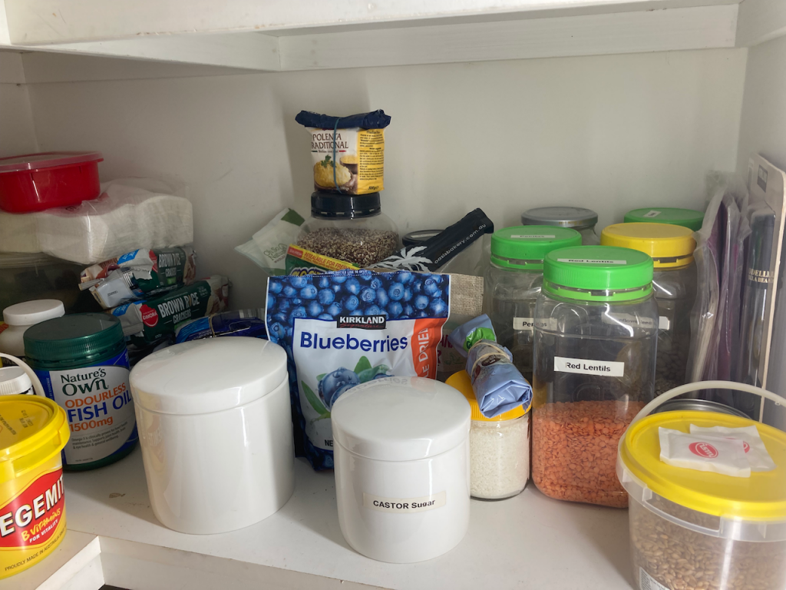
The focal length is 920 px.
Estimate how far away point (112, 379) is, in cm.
96.6
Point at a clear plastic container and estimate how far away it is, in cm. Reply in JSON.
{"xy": [589, 369], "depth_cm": 85.6}
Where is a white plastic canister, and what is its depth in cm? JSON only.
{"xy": [215, 432], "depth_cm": 84.2}
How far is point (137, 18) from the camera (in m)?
0.79
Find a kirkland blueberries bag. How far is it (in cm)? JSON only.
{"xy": [351, 339], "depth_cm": 96.4}
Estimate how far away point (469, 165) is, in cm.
112.0
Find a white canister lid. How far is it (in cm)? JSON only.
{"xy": [207, 375], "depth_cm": 86.0}
